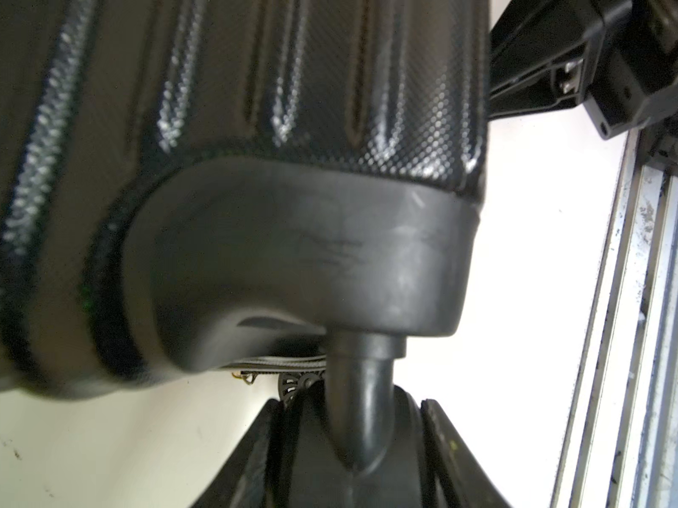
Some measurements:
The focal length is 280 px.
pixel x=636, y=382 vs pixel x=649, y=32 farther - pixel x=636, y=382
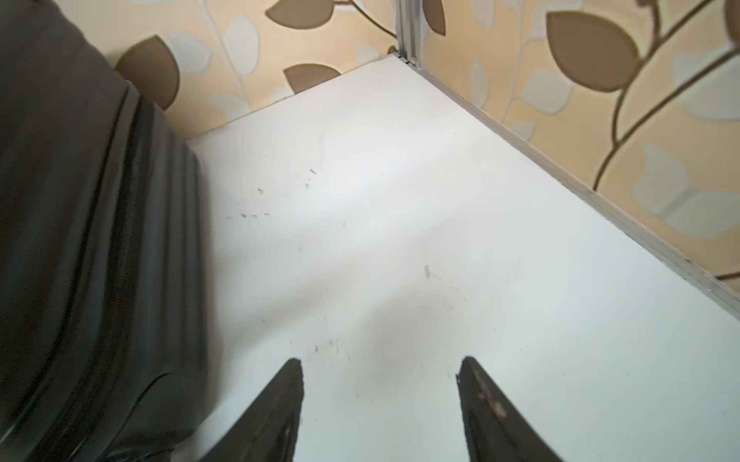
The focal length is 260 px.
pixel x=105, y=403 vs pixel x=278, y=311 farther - pixel x=278, y=311
